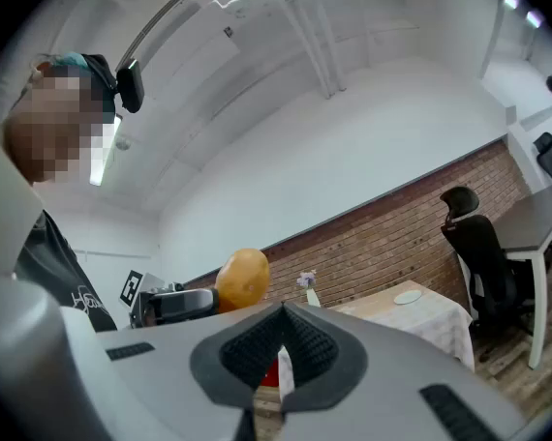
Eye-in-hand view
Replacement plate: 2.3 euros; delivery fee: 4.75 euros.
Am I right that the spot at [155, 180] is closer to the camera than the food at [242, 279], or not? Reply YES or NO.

NO

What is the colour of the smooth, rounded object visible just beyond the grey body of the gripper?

Orange-yellow

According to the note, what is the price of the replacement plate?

2.3 euros

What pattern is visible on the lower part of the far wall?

A brick pattern

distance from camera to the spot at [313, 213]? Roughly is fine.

4ft

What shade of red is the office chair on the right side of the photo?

The office chair on the right is black, not red.

